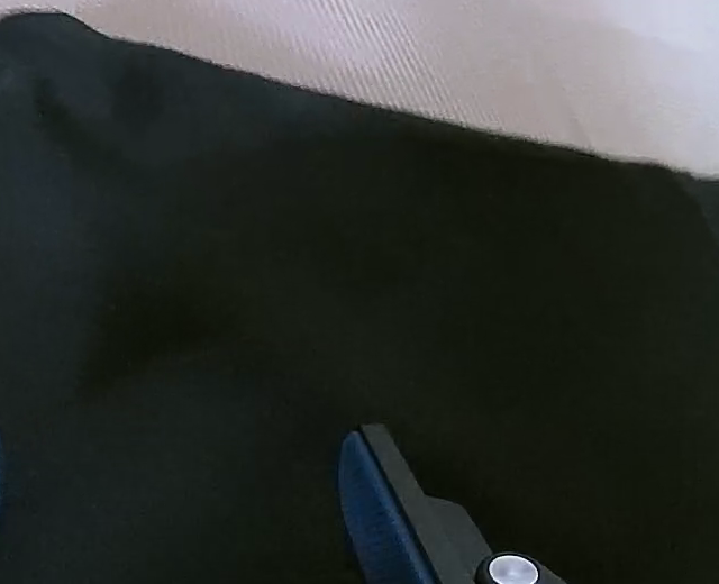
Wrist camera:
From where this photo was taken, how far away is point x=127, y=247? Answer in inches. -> Roughly 6.4 in from the viewpoint.
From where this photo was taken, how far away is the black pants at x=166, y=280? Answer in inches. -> Roughly 6.4 in from the viewpoint.
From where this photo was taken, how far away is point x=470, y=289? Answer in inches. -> Roughly 7.8 in from the viewpoint.
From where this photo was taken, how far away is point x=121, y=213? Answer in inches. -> Roughly 6.5 in from the viewpoint.
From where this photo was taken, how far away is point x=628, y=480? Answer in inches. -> Roughly 7.3 in from the viewpoint.
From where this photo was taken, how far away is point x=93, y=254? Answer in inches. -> Roughly 6.2 in from the viewpoint.
